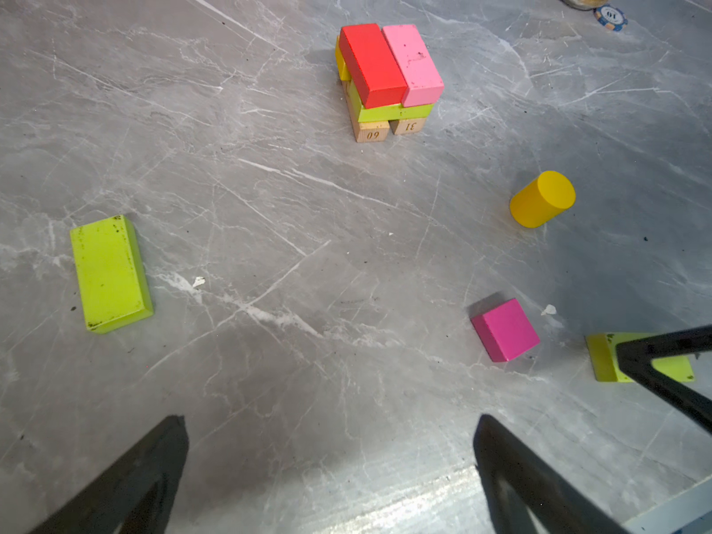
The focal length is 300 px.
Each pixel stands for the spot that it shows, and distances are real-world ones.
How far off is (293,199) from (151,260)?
0.102 meters

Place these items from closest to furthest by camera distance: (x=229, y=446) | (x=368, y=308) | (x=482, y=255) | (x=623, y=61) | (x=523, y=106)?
1. (x=229, y=446)
2. (x=368, y=308)
3. (x=482, y=255)
4. (x=523, y=106)
5. (x=623, y=61)

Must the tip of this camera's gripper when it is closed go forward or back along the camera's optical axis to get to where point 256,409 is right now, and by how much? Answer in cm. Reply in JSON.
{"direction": "forward", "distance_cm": 7.7}

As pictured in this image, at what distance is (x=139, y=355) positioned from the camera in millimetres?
166

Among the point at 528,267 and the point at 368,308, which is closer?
the point at 368,308

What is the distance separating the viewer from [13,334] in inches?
6.10

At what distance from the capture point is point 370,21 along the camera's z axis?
0.296 m

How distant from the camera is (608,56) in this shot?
35.2cm

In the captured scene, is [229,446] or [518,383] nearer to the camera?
[229,446]

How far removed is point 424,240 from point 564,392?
0.436 ft

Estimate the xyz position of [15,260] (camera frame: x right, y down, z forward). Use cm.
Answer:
(-20.9, -0.4, 16.5)

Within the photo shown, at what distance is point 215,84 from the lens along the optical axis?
234 millimetres

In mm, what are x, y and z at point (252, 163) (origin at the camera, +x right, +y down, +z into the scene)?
(-79, -74, 219)

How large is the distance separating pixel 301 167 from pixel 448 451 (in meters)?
0.205

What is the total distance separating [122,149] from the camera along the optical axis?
20.1 centimetres

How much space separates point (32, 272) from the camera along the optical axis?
166 millimetres

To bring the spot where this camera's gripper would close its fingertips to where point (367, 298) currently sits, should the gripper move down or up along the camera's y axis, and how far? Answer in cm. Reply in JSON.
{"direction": "up", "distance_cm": 2.9}

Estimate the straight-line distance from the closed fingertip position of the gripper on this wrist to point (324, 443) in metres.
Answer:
0.093

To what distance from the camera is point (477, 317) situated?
21.1cm

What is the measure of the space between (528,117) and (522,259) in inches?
5.55

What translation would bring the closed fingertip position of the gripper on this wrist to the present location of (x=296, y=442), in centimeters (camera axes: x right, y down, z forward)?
(-2.6, 4.5, 7.7)

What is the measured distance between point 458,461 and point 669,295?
0.220 m

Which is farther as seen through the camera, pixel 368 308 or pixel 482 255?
pixel 482 255

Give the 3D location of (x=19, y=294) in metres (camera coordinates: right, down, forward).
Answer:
(-0.200, 0.015, 0.161)

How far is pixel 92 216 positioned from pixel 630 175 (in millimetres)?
444

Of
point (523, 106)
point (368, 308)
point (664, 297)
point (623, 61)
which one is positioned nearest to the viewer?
point (368, 308)

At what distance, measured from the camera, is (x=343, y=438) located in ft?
0.583
